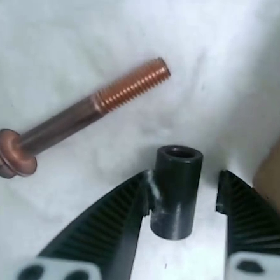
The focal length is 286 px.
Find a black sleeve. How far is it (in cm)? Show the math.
Location: (177, 191)
Endpoints: (167, 239), (181, 146)
Span in pixels = sqrt((181 - 167)^2 + (239 - 146)^2) = 94 px
Actual span ≈ 4.1 cm
Distance = focal length * actual span / span in pixels = 286 * 4.1 / 94 = 12.5 cm
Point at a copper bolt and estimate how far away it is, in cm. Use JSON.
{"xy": [77, 118], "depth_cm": 12.1}
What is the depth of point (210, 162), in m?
0.134
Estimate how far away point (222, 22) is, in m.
0.117
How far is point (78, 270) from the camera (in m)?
0.076
